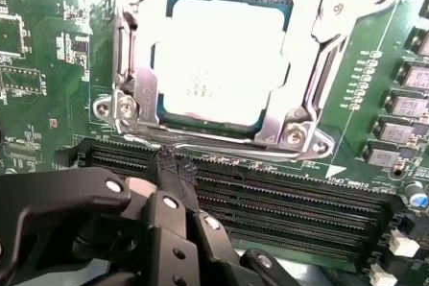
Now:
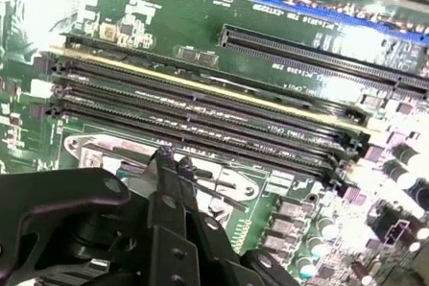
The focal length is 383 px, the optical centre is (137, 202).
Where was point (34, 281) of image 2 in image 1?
hidden
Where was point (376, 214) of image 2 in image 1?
out of view
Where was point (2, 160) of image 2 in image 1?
[19, 14]
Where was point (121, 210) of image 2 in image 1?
on the gripper
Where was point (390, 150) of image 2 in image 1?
out of view
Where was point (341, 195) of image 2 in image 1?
out of view
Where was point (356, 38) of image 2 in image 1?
out of view
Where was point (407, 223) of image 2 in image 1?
out of view
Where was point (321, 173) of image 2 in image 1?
out of view
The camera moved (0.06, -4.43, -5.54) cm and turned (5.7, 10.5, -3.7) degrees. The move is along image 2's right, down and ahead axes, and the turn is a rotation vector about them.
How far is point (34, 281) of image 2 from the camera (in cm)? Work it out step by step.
In image 1: hidden, so can't triangulate
Depth ~ 23.1 cm
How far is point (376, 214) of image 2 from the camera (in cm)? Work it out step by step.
In image 1: out of view, so can't triangulate
Depth ~ 19.4 cm
